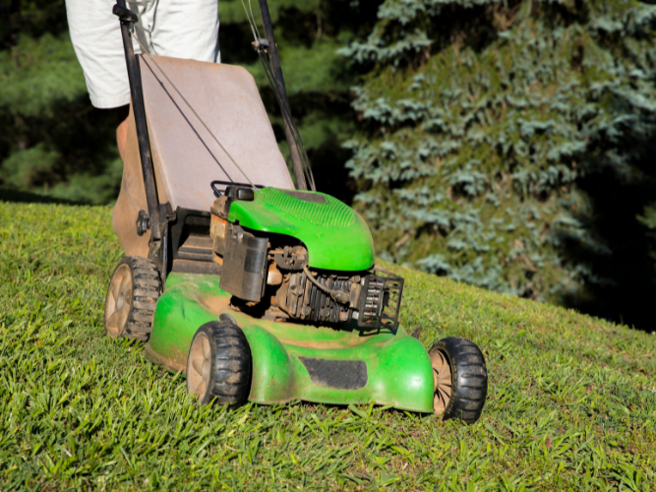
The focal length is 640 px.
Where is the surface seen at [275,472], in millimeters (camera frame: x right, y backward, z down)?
(-163, -2006, 708)

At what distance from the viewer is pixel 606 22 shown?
750 centimetres

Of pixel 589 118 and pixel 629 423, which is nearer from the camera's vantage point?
pixel 629 423

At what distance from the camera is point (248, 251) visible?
2491mm

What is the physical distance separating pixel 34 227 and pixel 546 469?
13.8 ft

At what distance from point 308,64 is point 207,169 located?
7.64 metres

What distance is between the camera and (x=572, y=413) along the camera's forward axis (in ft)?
9.34

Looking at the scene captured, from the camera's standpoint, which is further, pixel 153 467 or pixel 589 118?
pixel 589 118

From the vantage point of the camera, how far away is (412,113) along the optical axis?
8210mm

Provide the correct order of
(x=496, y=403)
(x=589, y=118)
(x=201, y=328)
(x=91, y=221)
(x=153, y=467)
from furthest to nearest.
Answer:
(x=589, y=118) > (x=91, y=221) > (x=496, y=403) > (x=201, y=328) > (x=153, y=467)

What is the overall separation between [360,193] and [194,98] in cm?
544

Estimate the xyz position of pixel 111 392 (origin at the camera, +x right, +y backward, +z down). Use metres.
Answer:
(-0.77, -2.25, 0.52)

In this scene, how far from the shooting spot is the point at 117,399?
86.9 inches

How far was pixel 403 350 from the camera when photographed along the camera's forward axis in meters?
2.52

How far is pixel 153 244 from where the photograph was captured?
3.04 metres

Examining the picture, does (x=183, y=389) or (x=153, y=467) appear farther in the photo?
(x=183, y=389)

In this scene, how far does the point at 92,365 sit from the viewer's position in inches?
96.2

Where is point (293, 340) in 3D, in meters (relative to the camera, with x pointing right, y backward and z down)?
(-0.14, -2.61, 0.39)

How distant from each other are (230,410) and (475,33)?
7.24 m

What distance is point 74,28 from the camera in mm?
3833

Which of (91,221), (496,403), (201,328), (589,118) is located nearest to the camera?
(201,328)

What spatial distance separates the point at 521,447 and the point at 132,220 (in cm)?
221

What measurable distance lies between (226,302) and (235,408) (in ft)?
2.26
